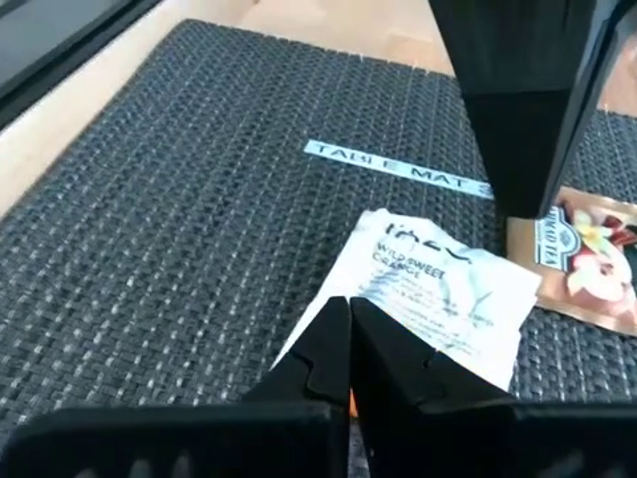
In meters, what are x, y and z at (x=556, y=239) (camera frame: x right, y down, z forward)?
(0.092, 0.000, 0.167)

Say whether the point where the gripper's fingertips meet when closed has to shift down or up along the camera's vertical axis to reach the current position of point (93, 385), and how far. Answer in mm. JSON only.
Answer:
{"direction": "down", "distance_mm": 23}

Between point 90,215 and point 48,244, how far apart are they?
1.7 cm

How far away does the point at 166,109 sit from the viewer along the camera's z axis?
7.75 inches

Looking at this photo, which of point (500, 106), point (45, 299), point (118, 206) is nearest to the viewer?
point (500, 106)

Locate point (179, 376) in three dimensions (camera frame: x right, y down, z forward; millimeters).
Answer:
(-40, 40, 125)

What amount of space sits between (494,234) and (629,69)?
0.190m

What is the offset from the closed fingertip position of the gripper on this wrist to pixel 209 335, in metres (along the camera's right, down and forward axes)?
(-0.043, 0.011, 0.024)

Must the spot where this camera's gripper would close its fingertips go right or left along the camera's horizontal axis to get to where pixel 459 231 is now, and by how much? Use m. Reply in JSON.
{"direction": "right", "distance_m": 0.046}

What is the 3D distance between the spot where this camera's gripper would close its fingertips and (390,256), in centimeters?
4.5

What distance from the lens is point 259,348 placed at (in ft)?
0.434

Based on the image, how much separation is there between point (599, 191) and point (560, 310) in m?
0.076

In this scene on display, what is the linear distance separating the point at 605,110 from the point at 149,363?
25.6 centimetres

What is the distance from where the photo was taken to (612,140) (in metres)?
0.218

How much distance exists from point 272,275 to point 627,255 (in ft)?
0.450

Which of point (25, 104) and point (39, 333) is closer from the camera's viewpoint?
point (39, 333)

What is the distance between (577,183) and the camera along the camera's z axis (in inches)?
7.63

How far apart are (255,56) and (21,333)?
171 millimetres

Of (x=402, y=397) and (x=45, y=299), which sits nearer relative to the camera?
(x=402, y=397)

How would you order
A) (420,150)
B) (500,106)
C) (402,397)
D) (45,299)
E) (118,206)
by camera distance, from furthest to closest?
(420,150) → (118,206) → (45,299) → (500,106) → (402,397)

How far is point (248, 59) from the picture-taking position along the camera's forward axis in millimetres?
228

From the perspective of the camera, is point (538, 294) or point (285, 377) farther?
point (538, 294)

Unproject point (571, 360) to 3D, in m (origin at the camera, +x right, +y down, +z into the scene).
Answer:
(0.083, 0.040, 0.140)

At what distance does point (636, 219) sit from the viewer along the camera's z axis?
18.1 cm

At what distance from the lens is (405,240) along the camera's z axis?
0.505 feet

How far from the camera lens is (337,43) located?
0.250 meters

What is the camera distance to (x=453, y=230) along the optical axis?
0.554 feet
